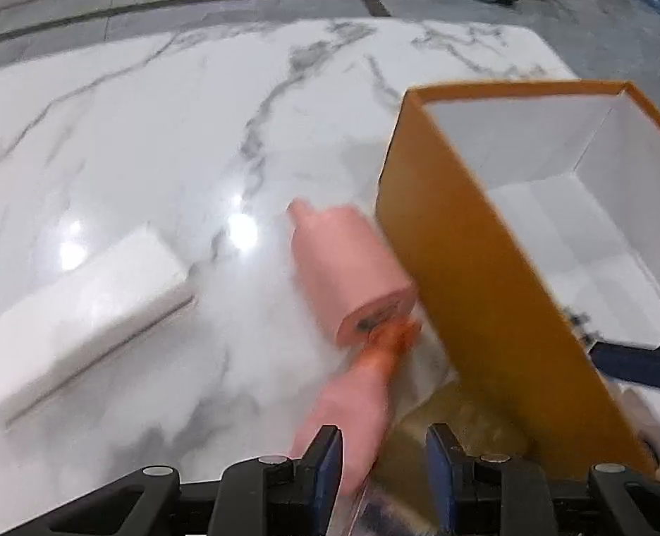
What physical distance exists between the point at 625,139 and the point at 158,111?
1.315 ft

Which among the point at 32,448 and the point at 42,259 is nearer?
the point at 32,448

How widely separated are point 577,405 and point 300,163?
0.28 m

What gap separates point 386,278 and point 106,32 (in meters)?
1.31

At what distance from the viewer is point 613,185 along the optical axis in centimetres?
40.8

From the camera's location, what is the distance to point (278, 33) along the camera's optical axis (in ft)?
1.75

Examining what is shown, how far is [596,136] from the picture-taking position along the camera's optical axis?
408 millimetres

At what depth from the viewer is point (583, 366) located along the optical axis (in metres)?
0.21

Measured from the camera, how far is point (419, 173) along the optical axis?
309 mm

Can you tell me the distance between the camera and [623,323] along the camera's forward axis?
0.36 meters

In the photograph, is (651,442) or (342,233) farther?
(342,233)

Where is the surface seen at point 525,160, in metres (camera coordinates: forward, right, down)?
(0.405, 0.157, -0.090)

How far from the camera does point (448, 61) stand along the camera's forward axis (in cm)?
54.0

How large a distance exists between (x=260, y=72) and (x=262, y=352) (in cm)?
29.3

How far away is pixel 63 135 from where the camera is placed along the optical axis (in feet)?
1.36

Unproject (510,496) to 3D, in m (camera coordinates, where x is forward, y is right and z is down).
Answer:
(0.081, 0.031, 0.039)

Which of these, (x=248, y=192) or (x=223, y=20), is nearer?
(x=248, y=192)

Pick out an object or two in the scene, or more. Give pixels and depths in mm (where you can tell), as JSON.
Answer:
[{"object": "white marble table", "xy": [101, 138], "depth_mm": 416}, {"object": "orange box", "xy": [475, 293], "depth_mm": 281}, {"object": "clear wrapper", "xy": [383, 519]}]
